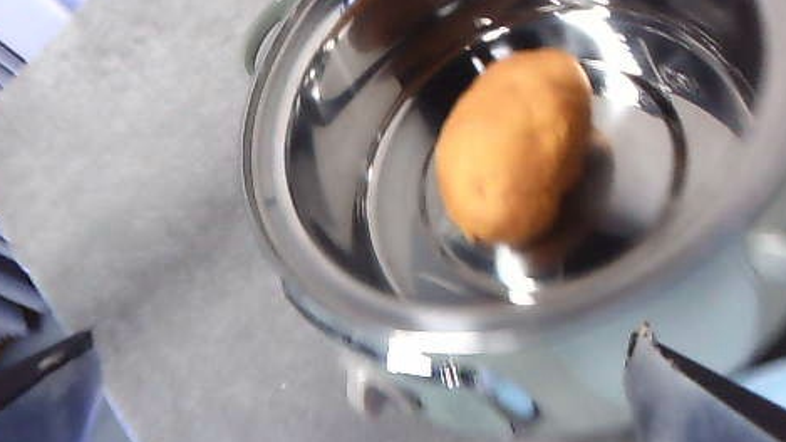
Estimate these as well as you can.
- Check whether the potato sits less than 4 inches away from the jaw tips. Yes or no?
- No.
